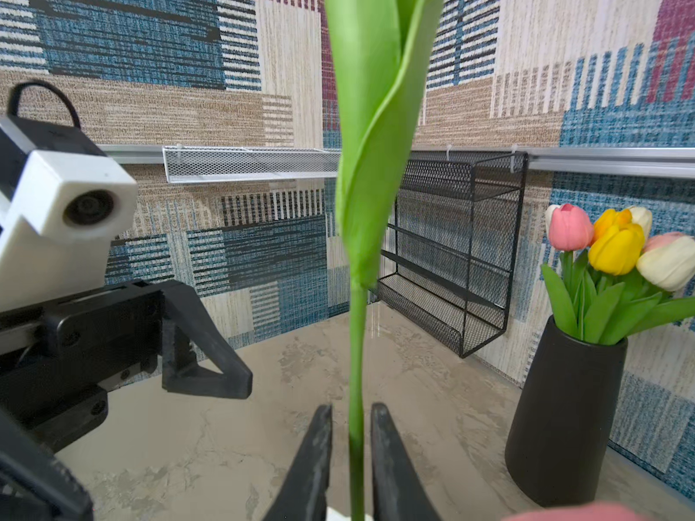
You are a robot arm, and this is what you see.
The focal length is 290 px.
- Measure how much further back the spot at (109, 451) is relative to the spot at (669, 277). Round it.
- 20 centimetres
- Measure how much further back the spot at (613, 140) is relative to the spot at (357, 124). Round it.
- 31 centimetres
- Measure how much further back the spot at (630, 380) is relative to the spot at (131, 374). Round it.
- 22 centimetres
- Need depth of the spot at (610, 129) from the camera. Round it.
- 38 centimetres
